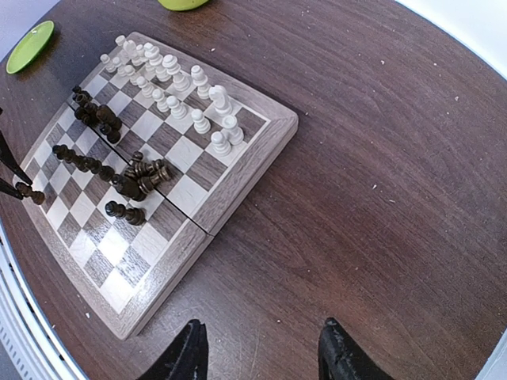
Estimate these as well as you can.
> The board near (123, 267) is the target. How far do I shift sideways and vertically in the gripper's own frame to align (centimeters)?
You'd move 13.1 centimeters to the left and 7.5 centimeters down.
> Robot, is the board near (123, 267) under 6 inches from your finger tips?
No
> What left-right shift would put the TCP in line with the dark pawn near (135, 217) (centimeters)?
Should be 11.4 centimeters to the left.
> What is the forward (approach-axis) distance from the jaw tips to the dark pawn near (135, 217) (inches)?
About 5.3 inches along the axis.
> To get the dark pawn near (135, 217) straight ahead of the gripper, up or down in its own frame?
It's down.
